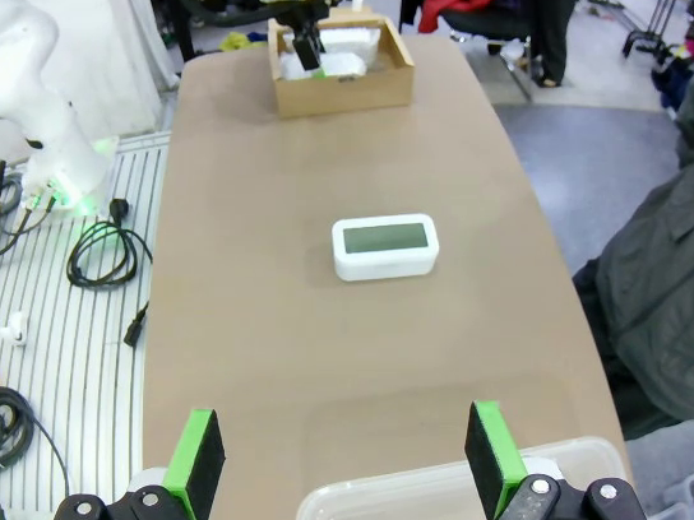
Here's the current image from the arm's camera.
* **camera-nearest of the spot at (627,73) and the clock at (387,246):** The clock at (387,246)
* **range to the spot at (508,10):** 206 cm
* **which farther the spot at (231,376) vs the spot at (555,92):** The spot at (555,92)
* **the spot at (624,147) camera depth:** 211 cm
